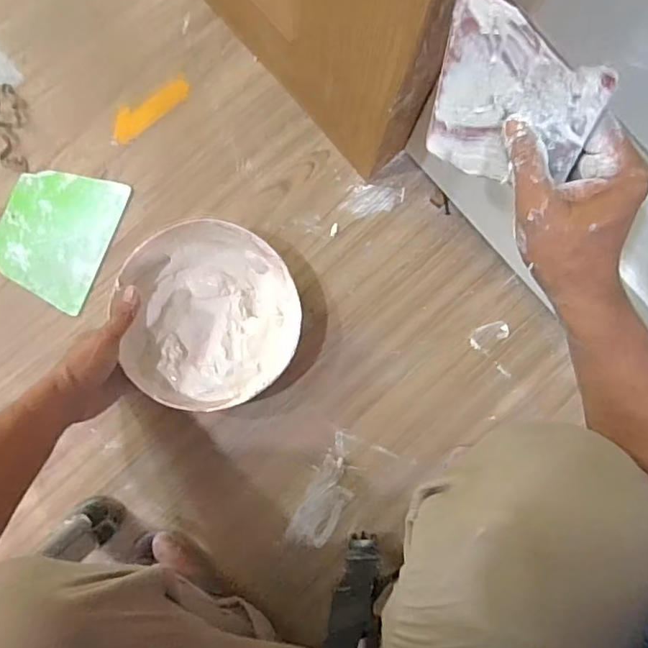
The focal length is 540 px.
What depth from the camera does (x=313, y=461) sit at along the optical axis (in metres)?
0.665

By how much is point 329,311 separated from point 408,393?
0.143 metres

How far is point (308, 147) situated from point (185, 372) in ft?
1.047

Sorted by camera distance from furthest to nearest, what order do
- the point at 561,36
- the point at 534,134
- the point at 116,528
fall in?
the point at 116,528 > the point at 561,36 > the point at 534,134

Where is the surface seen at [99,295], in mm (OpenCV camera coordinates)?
(-271, -35, 668)

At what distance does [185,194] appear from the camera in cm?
67.6

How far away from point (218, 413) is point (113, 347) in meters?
0.156

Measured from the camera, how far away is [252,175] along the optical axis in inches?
26.79

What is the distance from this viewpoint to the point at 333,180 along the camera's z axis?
2.241 ft

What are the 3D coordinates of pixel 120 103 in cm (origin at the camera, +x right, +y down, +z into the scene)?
(-25.5, -27.8, 68.6)

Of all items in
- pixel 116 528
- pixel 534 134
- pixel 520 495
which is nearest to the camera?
pixel 520 495

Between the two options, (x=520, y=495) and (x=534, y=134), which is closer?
(x=520, y=495)

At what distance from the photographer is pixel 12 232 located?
2.177 ft

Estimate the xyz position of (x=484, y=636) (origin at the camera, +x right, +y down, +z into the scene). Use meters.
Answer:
(0.088, 0.171, 0.292)

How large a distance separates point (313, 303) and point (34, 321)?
33.4 cm

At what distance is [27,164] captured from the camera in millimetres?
668

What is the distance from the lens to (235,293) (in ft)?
2.149

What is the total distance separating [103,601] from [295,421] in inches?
14.10

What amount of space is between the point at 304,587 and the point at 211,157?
53.4 cm

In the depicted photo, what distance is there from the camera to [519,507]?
28.2cm

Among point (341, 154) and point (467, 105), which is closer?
point (467, 105)

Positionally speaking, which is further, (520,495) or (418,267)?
(418,267)

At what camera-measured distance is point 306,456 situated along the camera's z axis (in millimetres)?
664
